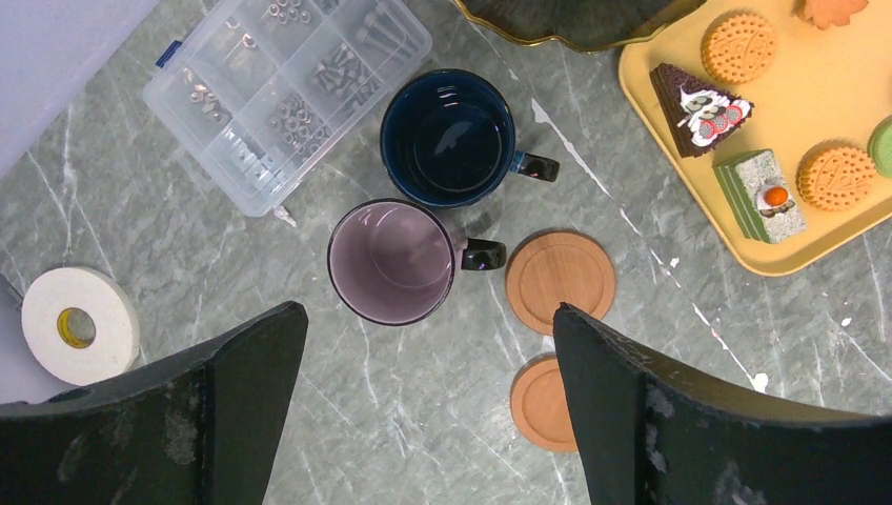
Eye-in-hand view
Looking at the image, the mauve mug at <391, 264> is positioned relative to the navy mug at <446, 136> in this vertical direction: down.
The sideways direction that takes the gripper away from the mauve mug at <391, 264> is right.
